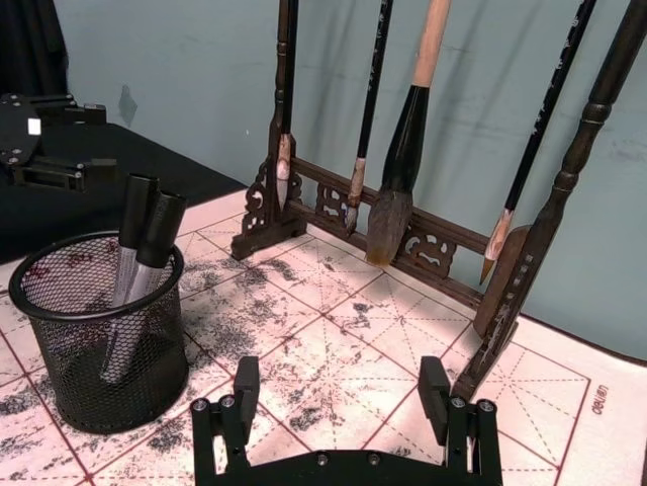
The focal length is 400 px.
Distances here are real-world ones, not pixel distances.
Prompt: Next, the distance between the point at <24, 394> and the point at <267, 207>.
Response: Between the point at <24, 394> and the point at <267, 207>, the distance is 0.253 m.

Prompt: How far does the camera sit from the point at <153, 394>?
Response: Along the camera's viewing axis, the point at <153, 394> is 0.246 m out.

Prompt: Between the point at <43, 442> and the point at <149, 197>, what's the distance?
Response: The vector from the point at <43, 442> to the point at <149, 197> has a length of 0.158 m.

